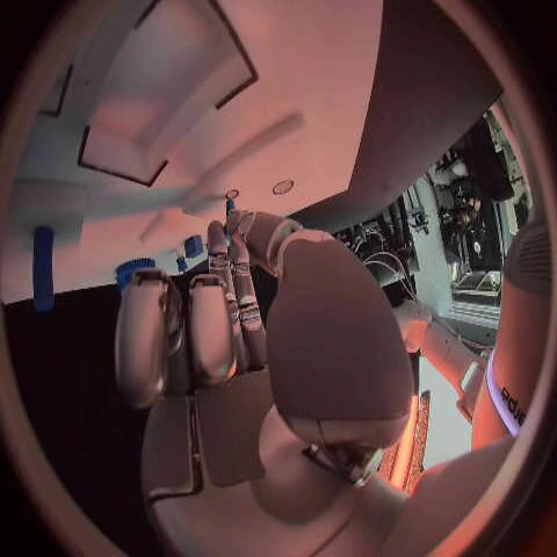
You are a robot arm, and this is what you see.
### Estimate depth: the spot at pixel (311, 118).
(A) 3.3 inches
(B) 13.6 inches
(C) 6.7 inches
(A)

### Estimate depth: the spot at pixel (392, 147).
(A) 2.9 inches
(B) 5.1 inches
(B)

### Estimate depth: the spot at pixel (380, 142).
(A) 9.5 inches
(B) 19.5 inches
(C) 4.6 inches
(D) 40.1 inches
(C)

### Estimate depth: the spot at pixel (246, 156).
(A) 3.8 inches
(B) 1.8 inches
(A)

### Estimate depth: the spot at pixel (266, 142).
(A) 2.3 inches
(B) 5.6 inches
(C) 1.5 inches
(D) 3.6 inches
(D)

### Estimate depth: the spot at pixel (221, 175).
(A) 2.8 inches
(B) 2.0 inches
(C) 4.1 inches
(C)

